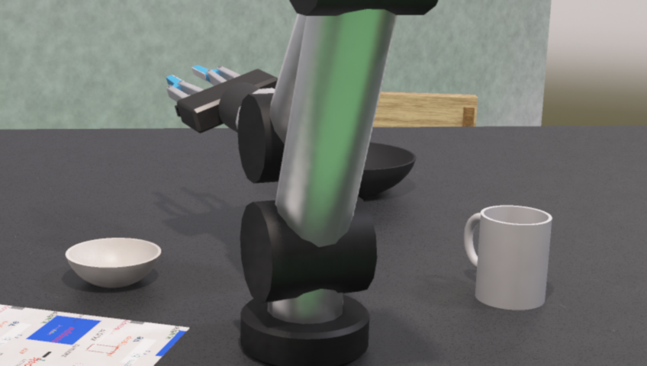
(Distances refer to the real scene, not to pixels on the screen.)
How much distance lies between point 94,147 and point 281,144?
801 millimetres

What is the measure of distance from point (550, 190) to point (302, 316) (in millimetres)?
730

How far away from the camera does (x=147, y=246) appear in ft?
3.679

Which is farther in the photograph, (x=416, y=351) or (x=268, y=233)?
(x=416, y=351)

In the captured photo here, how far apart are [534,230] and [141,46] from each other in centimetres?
338.7

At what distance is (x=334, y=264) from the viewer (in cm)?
88.3

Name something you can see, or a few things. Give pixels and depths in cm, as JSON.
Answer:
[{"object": "mug", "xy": [510, 255], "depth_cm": 103.2}]

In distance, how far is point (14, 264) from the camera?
1.135 metres

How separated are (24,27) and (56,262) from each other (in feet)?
9.526

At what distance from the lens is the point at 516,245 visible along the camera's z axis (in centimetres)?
102.8

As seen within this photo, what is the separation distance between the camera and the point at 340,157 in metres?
0.828

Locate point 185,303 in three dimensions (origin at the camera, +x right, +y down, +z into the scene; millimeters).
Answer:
(-140, 122, 1035)

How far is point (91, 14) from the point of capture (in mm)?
4029

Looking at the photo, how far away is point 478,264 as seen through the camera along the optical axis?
106.9 centimetres

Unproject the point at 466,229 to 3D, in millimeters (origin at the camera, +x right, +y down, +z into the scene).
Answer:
(156, 50, 1115)

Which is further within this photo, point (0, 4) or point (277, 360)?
point (0, 4)

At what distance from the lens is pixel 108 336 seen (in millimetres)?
949
